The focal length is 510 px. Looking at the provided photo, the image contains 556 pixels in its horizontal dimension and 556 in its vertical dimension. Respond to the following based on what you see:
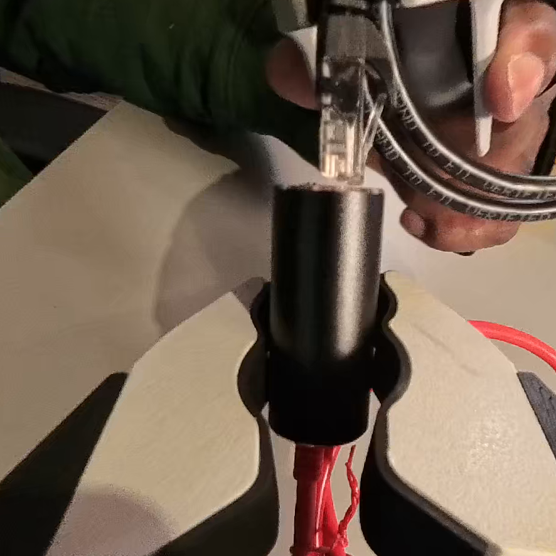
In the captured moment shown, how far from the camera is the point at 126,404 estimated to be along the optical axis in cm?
8.9

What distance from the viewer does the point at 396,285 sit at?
118mm

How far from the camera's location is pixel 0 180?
0.985 ft

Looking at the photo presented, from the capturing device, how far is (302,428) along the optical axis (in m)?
0.11

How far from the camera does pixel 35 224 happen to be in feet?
0.83

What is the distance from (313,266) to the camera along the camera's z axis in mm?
99

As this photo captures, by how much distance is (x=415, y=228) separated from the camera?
0.21 metres

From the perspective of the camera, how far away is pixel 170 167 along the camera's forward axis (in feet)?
1.03

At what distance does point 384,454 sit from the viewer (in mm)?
74
